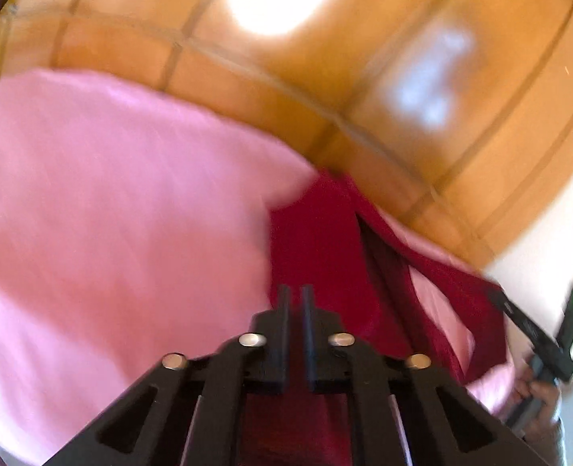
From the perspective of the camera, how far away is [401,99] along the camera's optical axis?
51.9 centimetres

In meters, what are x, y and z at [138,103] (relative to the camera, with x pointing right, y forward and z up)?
(-0.310, 0.390, 0.264)

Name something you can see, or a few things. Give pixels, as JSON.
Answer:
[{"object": "garment", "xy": [319, 244]}]

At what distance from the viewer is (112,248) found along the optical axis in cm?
22.0

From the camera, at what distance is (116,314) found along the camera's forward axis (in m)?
0.184

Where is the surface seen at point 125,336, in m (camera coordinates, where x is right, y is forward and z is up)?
(-0.151, 0.179, -0.096)

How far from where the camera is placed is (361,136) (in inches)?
23.76

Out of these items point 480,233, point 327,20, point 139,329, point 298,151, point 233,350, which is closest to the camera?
point 233,350

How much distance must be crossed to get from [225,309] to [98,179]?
0.239 m

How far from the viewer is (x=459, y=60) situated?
405mm

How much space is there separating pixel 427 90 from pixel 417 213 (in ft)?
1.449

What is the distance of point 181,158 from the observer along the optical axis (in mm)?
365

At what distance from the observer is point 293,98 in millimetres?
535

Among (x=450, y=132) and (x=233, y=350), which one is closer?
(x=233, y=350)

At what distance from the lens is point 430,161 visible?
647mm

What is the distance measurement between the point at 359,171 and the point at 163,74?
0.606 metres

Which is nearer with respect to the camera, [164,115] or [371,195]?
[164,115]

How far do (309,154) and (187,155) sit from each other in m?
0.364
